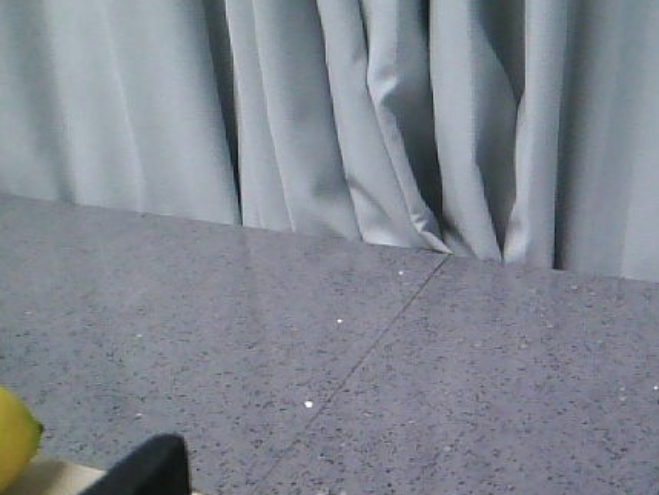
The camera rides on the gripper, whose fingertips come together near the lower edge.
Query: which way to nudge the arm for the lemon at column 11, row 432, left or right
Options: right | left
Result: left
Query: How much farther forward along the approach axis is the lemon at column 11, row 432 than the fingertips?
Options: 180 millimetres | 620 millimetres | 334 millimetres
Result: 180 millimetres
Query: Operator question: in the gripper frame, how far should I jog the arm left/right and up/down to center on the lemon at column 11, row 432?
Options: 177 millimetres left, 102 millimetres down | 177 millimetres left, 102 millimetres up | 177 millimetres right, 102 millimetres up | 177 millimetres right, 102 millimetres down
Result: 177 millimetres left, 102 millimetres down
